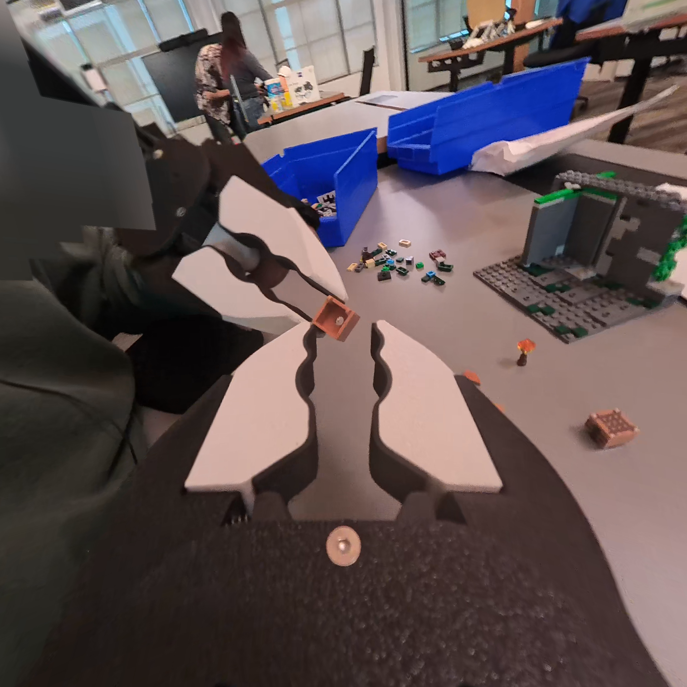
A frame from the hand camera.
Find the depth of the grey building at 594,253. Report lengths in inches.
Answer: ~10.5 in
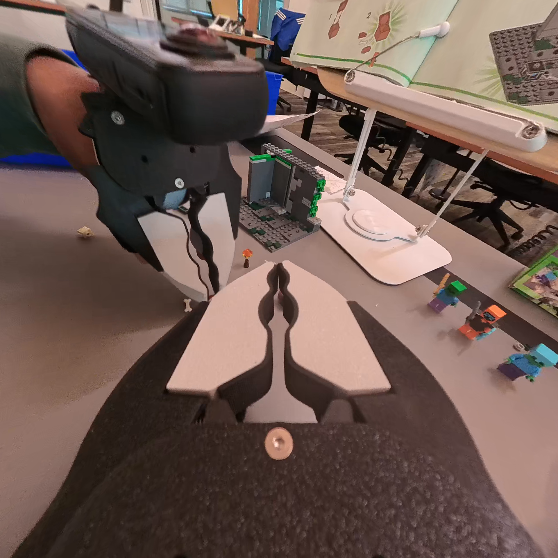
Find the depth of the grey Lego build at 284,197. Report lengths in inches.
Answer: ~14.0 in
